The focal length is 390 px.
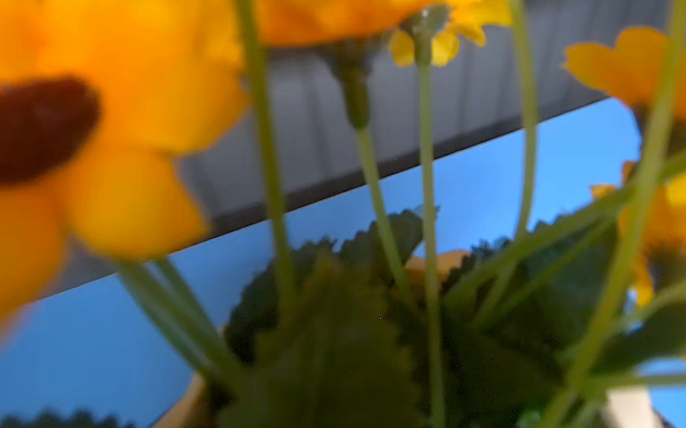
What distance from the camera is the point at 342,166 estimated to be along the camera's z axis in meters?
0.411

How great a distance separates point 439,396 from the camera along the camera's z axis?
71 mm

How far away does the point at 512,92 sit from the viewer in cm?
41.5

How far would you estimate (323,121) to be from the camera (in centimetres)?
37.0

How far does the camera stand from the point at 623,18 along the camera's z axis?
39.1 cm
